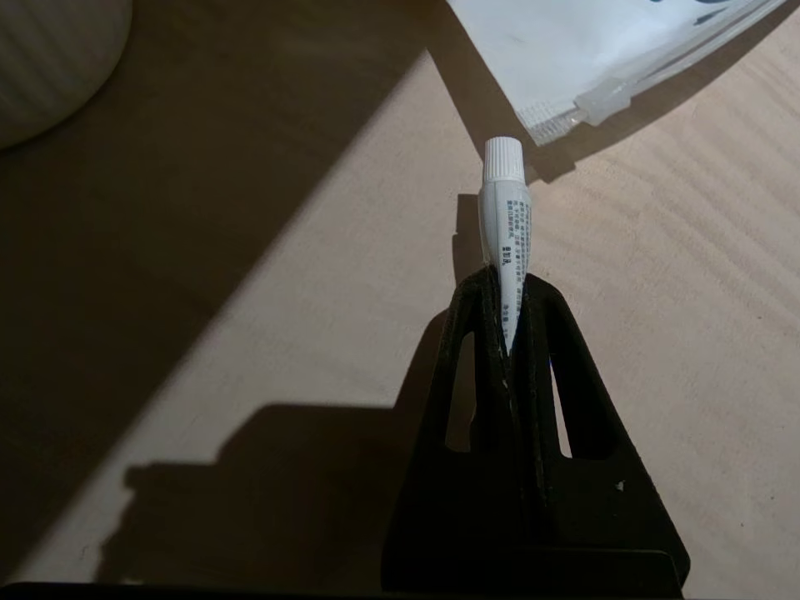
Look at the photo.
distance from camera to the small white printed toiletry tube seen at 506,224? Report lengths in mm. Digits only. 122
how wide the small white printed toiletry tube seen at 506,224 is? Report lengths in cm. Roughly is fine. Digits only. 1
